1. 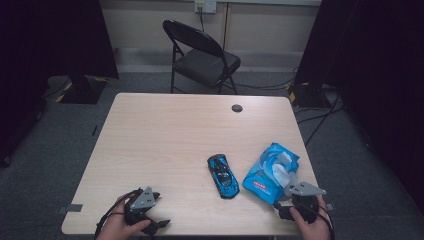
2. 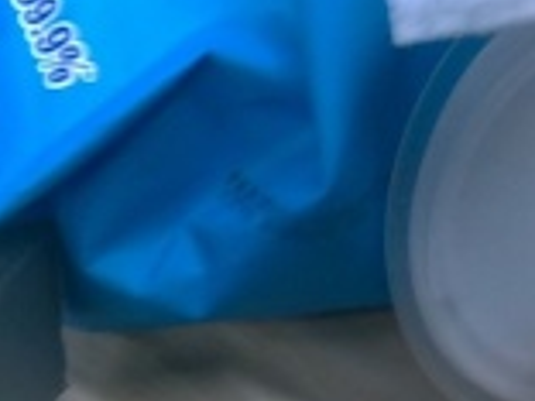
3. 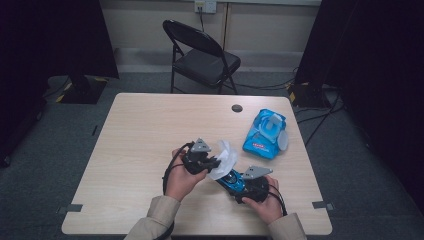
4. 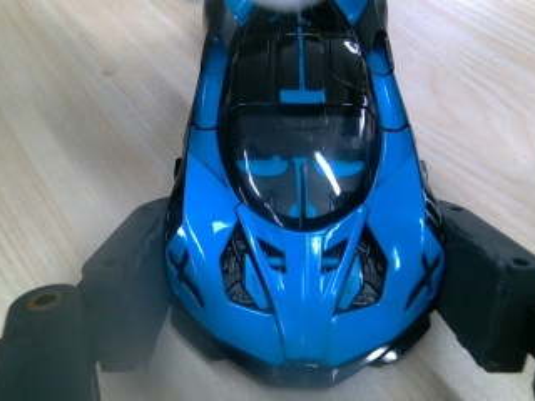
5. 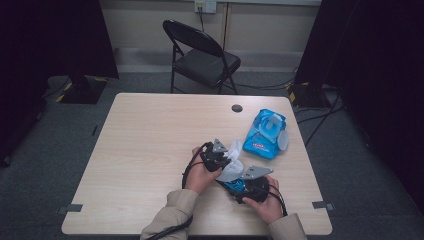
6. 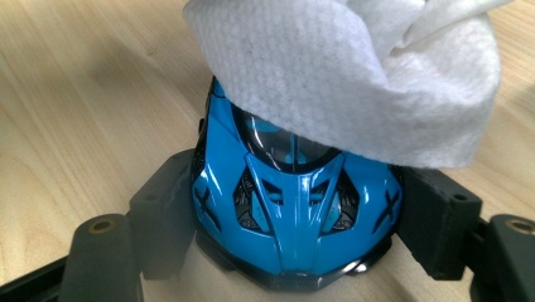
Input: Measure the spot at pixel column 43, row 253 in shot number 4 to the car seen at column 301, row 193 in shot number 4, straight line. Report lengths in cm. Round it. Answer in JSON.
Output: {"result_cm": 8}
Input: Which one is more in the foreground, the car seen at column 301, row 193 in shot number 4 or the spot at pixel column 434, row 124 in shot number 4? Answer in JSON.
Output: {"result": "car seen at column 301, row 193 in shot number 4"}
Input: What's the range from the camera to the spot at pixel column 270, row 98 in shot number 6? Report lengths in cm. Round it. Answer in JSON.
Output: {"result_cm": 8}
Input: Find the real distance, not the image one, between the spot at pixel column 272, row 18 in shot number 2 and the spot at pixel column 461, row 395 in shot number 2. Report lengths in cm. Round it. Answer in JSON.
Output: {"result_cm": 6}
